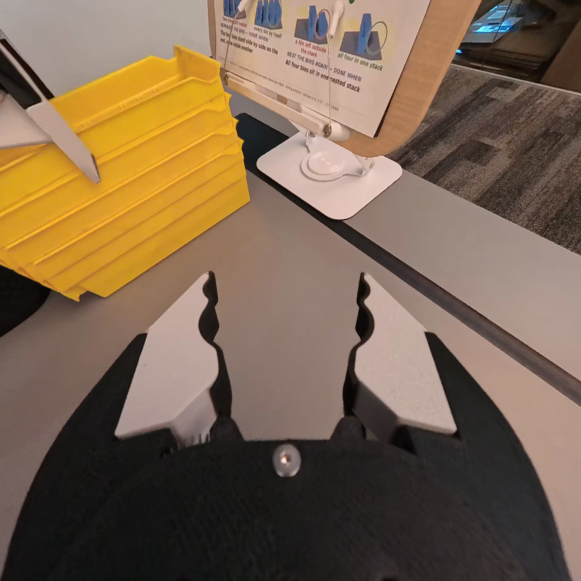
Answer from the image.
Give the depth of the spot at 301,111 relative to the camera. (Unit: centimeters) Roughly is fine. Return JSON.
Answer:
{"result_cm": 27}
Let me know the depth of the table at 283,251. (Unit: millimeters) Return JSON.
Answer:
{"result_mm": 359}
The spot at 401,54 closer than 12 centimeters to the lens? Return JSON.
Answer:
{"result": false}
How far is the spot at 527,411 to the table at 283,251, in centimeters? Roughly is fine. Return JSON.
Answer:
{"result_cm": 32}
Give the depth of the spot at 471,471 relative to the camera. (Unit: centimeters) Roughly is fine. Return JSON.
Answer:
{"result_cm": 5}
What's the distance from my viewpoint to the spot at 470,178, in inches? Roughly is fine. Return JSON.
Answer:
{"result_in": 54}
